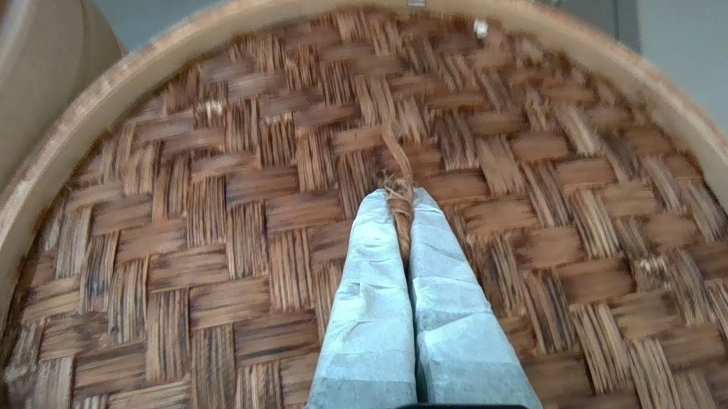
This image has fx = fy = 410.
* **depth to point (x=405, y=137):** 15.2 cm
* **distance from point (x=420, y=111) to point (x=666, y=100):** 9.5 cm
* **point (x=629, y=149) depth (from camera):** 15.2 cm
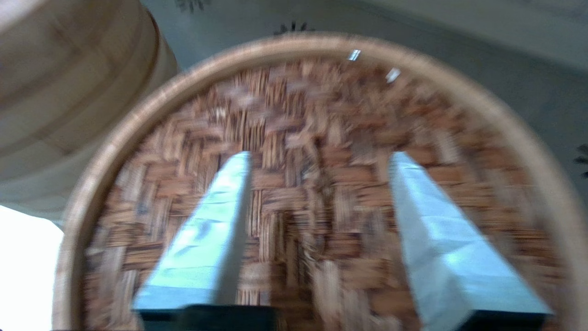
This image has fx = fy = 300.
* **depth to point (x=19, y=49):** 21.9 cm
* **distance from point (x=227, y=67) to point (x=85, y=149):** 18.2 cm
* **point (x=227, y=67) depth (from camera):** 23.5 cm
